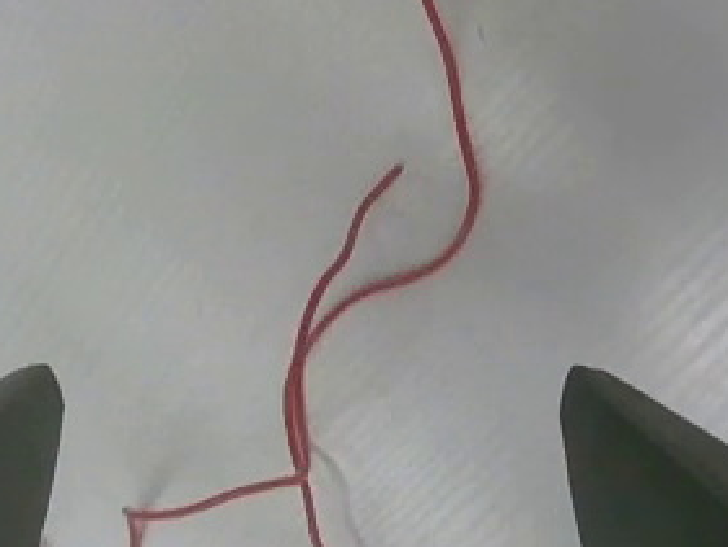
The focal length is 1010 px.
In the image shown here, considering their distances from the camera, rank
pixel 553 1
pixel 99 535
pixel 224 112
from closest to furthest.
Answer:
pixel 553 1, pixel 224 112, pixel 99 535

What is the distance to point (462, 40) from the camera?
0.296 metres

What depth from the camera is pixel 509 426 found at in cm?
30.7

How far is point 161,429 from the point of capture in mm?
331

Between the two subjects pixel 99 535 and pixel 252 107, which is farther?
pixel 99 535

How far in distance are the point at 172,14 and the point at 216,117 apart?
35 millimetres

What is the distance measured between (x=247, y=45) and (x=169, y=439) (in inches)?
5.10

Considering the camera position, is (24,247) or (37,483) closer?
(37,483)

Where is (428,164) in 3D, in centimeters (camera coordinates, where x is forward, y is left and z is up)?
(30.2, -1.9, 3.2)

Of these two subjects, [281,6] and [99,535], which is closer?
[281,6]

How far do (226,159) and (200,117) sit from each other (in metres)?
0.015

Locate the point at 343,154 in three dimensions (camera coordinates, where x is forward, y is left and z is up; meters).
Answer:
(0.307, 0.007, 0.036)

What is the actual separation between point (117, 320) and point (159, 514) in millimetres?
67

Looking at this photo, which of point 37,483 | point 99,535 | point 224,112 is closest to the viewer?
point 37,483

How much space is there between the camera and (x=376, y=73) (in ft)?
0.990

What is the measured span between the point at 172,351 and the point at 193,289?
0.022 metres

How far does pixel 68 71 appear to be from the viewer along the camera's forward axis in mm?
321

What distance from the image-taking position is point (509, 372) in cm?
30.5

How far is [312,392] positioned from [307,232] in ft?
0.166

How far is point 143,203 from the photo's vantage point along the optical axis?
32.2cm

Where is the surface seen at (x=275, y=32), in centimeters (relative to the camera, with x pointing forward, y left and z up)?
(30.6, 2.7, 7.3)

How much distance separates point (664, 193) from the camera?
290mm

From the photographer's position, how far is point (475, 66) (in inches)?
11.65
